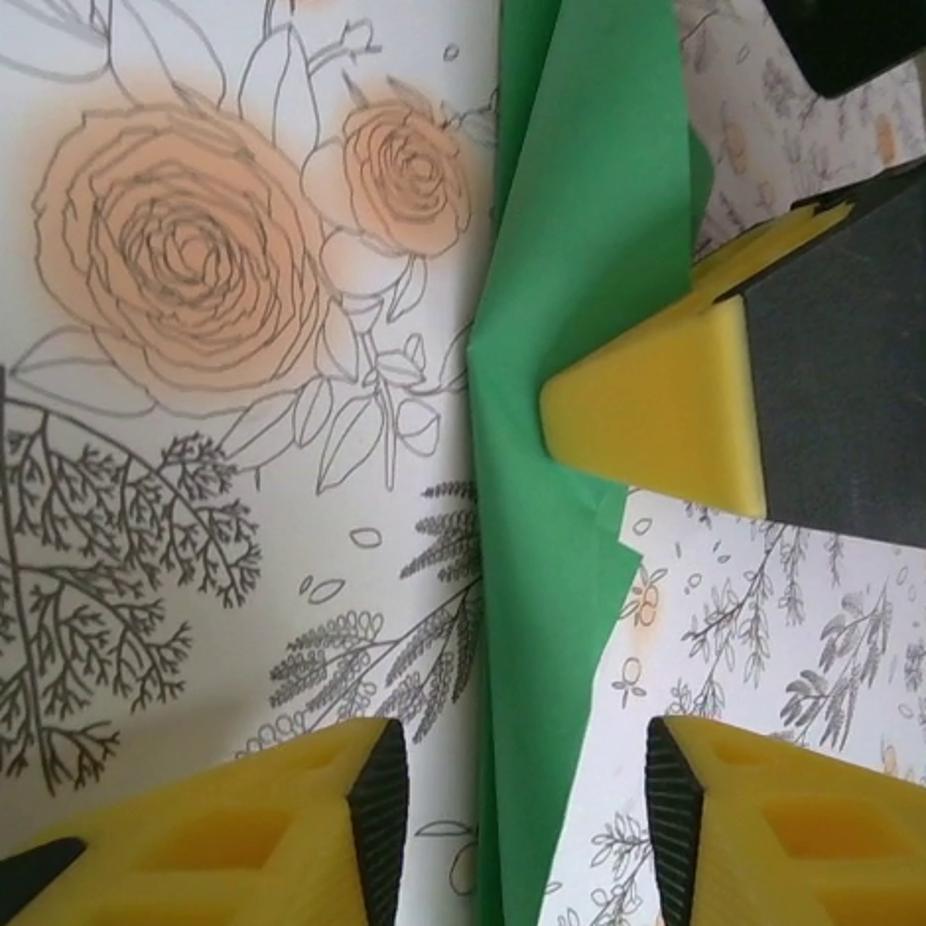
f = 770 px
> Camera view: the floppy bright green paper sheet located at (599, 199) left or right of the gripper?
right
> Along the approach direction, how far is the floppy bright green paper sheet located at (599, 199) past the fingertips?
0.074m
